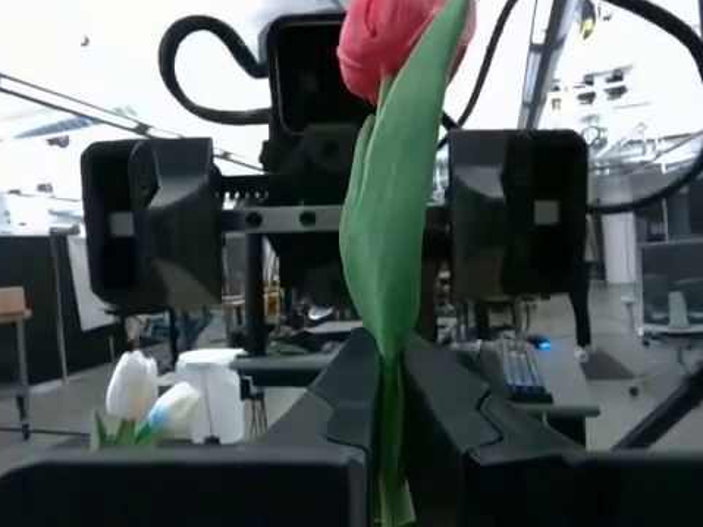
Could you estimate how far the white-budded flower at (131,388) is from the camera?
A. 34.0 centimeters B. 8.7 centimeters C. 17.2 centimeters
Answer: A
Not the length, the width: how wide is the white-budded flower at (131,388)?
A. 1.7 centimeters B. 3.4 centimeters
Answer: B
